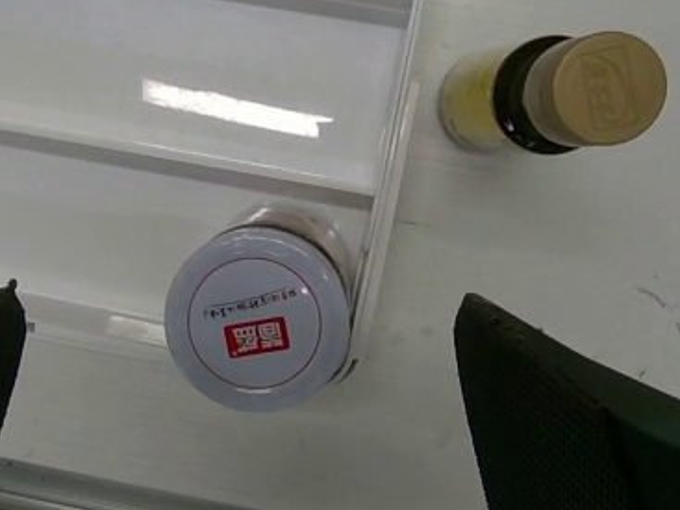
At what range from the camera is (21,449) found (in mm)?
359

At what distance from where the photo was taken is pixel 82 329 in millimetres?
310

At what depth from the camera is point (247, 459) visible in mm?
360

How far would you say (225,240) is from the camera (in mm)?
237

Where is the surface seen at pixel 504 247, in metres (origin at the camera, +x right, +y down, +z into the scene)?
(0.075, -0.004, 0.342)

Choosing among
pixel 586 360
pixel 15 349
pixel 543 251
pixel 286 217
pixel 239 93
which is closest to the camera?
pixel 586 360

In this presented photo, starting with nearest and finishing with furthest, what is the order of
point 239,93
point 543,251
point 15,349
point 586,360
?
point 586,360 → point 15,349 → point 239,93 → point 543,251

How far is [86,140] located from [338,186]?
11.7cm

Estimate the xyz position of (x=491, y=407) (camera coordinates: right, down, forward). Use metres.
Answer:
(0.026, 0.026, 0.130)

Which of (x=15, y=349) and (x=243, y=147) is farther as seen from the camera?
(x=243, y=147)

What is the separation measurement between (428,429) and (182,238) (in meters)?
0.15

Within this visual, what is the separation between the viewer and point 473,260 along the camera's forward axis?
13.51 inches

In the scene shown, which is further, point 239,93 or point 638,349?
point 638,349

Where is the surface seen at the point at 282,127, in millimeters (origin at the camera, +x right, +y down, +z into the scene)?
(-26, -58, 324)

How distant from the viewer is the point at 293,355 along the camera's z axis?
0.788 ft

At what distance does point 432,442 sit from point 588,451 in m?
0.27

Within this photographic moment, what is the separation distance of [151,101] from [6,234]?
0.10m

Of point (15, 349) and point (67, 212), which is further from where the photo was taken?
point (67, 212)

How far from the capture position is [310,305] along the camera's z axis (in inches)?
9.35

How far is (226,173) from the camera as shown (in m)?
0.33

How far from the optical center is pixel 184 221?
0.33m

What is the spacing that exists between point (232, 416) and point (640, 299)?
0.20 metres

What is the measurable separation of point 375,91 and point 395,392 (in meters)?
0.14
